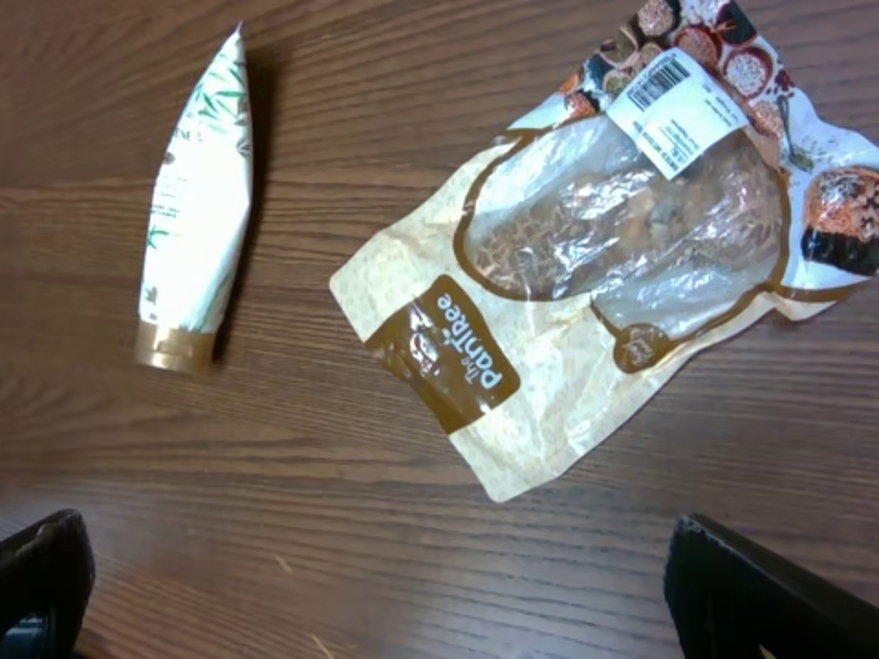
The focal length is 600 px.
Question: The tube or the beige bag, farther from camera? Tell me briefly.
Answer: Farther: the tube

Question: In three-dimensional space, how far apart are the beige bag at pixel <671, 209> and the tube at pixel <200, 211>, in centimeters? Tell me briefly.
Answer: Around 25.8 centimeters, point to point.

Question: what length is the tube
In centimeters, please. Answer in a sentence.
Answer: It measures roughly 19.8 centimeters.

